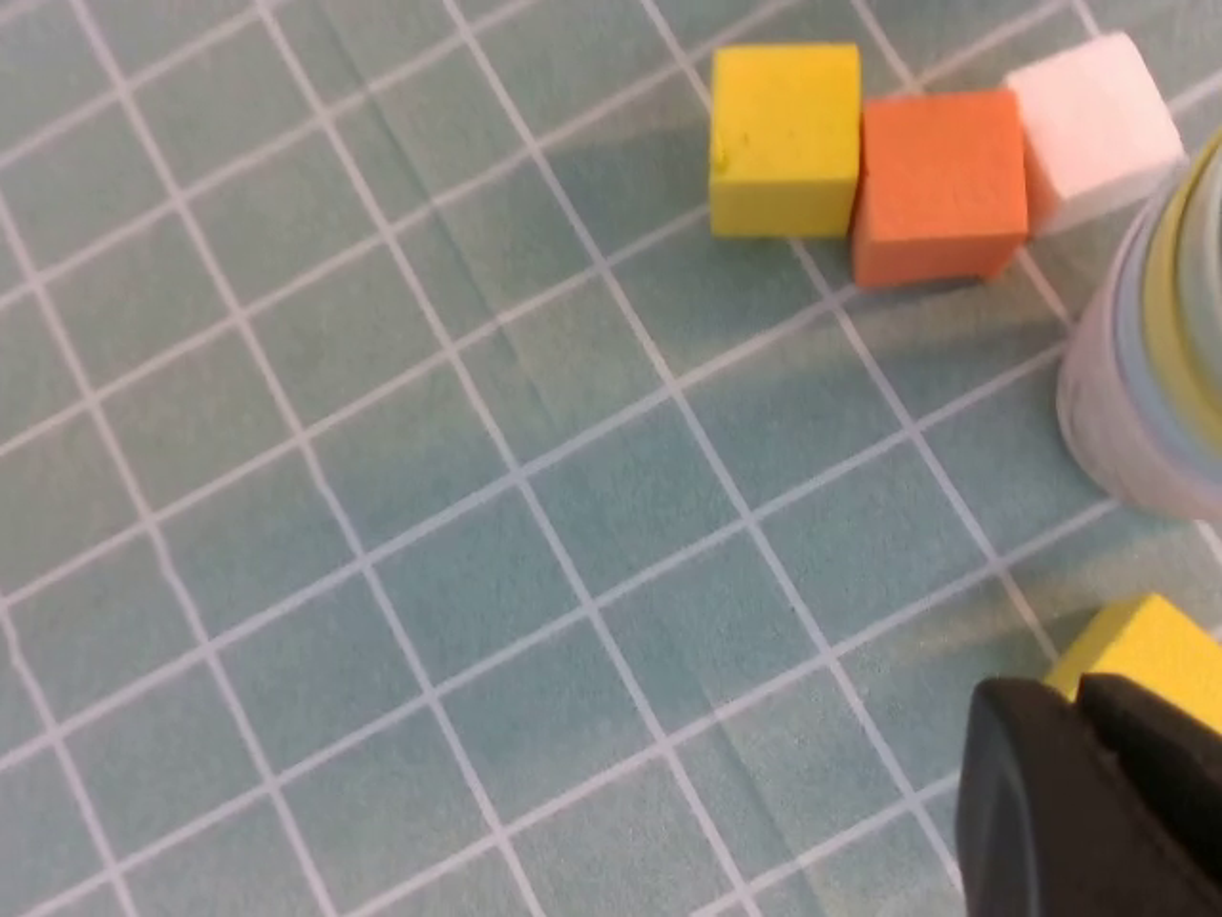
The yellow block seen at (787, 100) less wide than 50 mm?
Yes.
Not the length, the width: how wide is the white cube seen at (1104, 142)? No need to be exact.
34 mm.
